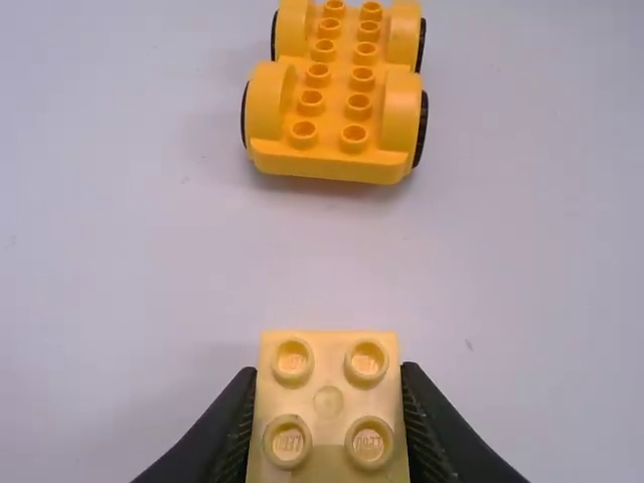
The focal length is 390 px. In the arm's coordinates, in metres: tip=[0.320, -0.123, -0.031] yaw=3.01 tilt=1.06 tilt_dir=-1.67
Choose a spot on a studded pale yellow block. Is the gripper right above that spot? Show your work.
Studded pale yellow block: at (327, 401)
Going straight down, the gripper lands at: (332, 387)
Gap right in the image ≈ -0.001 m
Gap up in the image ≈ -0.005 m
Image right, in the arm's axes = (cos(yaw), sin(yaw)) = (cos(3.01), sin(3.01)) = (-0.991, 0.131)
Image up, in the arm's axes = (-sin(yaw), cos(yaw)) = (-0.131, -0.991)
Move = gap right * image right + gap up * image up = -0.001 * (-0.991, 0.131) + (-0.005) * (-0.131, -0.991) = (0.002, 0.005) m
New position = tip + move = (0.320, -0.123) + (0.002, 0.005) = (0.322, -0.118) m
Length of the move = sqrt(0.002^2 + 0.005^2) = 0.005 m
Lined up (within 0.02 m)? 0.005 < 0.02, so yes
